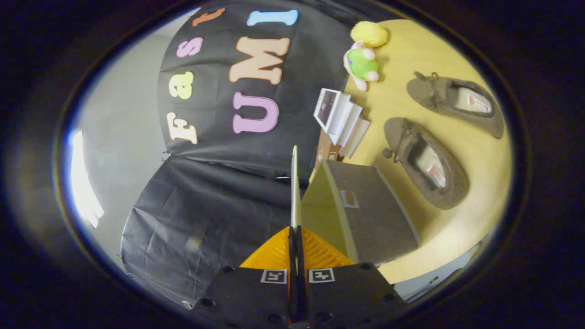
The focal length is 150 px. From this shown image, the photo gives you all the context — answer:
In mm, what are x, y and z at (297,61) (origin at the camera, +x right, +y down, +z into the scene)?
(2, -708, 626)

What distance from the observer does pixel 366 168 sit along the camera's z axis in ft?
1.102

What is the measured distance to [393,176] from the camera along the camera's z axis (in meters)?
0.309

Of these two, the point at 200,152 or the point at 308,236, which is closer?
the point at 308,236

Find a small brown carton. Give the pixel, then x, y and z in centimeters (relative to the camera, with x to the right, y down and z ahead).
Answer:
(327, 152), at (11.5, -7.8, 57.1)

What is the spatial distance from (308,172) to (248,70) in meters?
0.934

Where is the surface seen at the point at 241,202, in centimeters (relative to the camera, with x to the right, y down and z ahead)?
(-36.4, 23.9, 91.0)

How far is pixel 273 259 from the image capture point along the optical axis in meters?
0.085

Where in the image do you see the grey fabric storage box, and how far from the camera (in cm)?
(369, 205), 22.2 cm

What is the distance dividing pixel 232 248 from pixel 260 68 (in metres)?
1.175

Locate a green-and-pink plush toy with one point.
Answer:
[362, 63]

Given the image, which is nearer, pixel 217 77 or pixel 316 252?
pixel 316 252

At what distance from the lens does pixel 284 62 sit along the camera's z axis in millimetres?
635

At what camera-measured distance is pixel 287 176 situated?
3.825 ft

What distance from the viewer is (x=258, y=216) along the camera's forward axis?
85.9 cm

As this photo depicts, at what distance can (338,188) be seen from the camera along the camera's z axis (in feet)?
0.798

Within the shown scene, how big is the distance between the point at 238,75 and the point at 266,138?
53.5 centimetres

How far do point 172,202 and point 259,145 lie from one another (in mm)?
797

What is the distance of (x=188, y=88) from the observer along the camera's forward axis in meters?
0.680

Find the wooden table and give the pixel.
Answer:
(411, 50)
